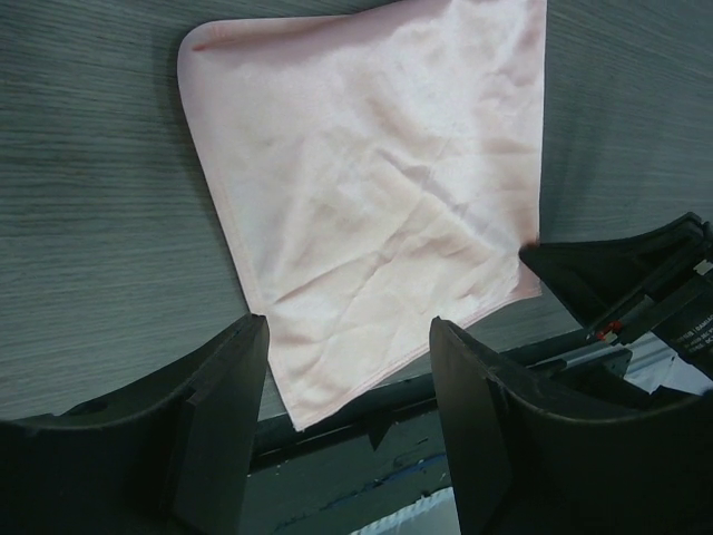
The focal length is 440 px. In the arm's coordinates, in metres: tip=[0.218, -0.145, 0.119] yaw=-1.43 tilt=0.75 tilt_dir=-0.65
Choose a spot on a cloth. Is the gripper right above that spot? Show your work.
Cloth: at (368, 142)
Where the gripper would land: (237, 241)
Offset right in the picture: about 0.082 m
Offset up in the picture: about 0.047 m
Picture right, in the arm's axes = (cos(yaw), sin(yaw)) = (cos(-1.43), sin(-1.43)) = (0.140, -0.990)
Picture up, in the arm's axes = (-sin(yaw), cos(yaw)) = (0.990, 0.140)
Move = offset right * picture right + offset up * picture up = 0.082 * (0.140, -0.990) + 0.047 * (0.990, 0.140) = (0.058, -0.075) m
Target = tip + move = (0.218, -0.145) + (0.058, -0.075) = (0.276, -0.220) m
Distance to move = sqrt(0.058^2 + (-0.075)^2) = 0.095 m
Lined up (within 0.02 m)? 0.095 >= 0.02, so no
